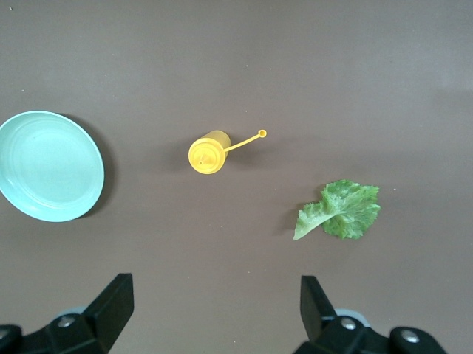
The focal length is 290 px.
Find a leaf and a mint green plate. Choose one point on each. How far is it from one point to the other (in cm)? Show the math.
Leaf: pixel (347, 209), depth: about 50.9 cm
Mint green plate: pixel (52, 164), depth: about 51.0 cm
Gap across the image: about 53.6 cm
Depth gap = 51.0 - 50.9 = 0.1 cm
Distance = sqrt(gap across the image^2 + depth gap^2) = sqrt(53.6^2 + 0.1^2) = 53.6 cm
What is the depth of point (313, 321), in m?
0.122
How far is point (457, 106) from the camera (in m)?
0.481
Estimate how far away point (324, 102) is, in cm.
48.3
